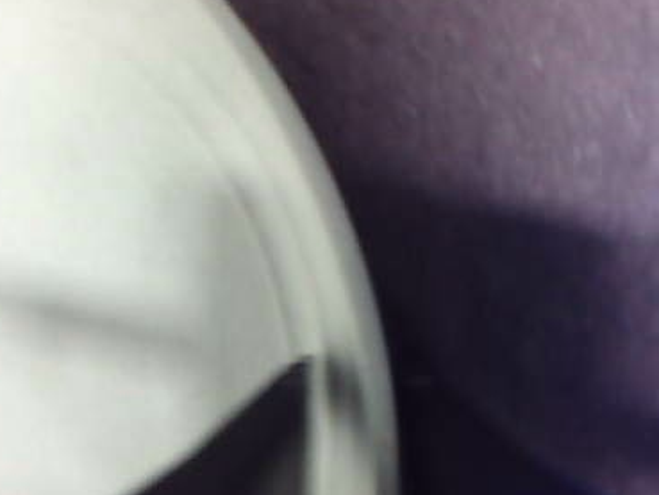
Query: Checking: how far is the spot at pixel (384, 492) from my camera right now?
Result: 12.4 cm
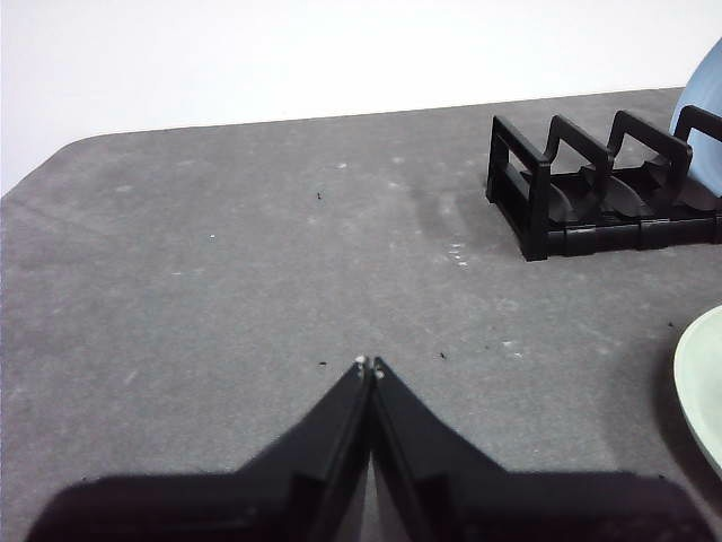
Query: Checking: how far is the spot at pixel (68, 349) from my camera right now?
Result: 33.2 cm
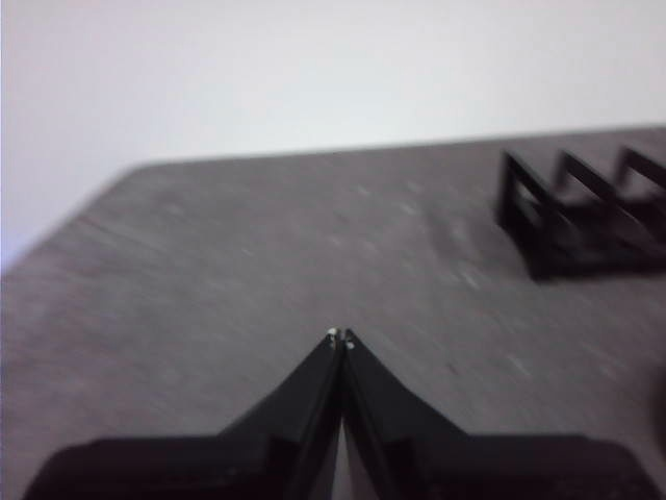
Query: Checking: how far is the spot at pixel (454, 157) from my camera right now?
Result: 69.3 cm
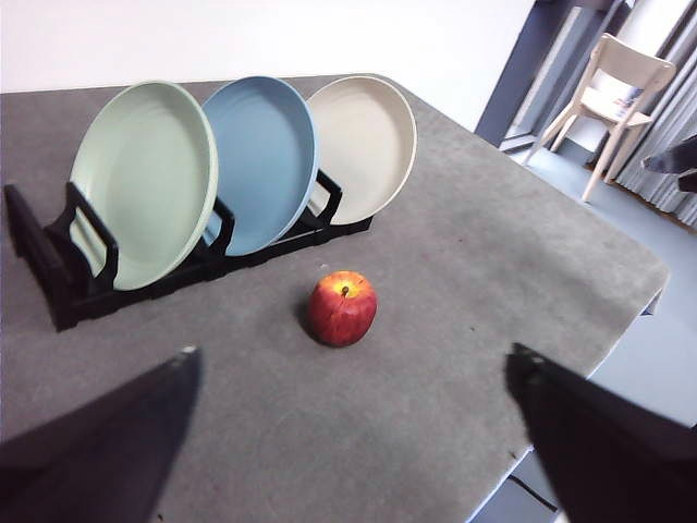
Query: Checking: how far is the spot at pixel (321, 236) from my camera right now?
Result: 65.2 cm
